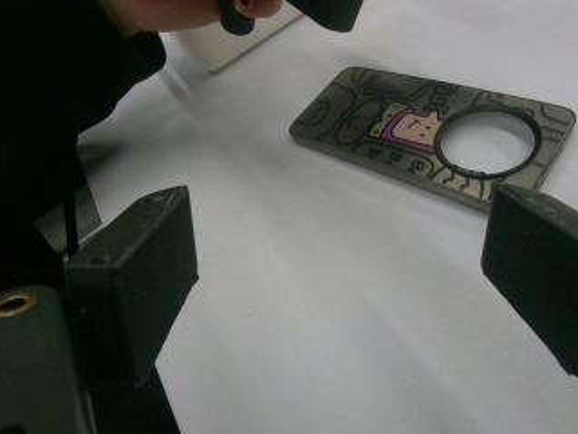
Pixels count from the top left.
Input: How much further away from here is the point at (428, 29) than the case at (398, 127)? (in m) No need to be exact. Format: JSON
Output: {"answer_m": 0.07}
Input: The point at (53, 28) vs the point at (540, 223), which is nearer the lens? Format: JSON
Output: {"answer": "point at (540, 223)"}
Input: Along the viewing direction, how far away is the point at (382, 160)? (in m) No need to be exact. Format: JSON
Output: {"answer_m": 0.23}
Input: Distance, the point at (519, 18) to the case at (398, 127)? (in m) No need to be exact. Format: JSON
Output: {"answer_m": 0.14}
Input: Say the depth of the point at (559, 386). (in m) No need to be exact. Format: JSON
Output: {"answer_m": 0.15}
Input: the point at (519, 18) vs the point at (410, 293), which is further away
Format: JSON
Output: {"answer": "point at (519, 18)"}
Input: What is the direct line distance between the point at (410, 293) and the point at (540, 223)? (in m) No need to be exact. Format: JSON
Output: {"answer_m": 0.13}
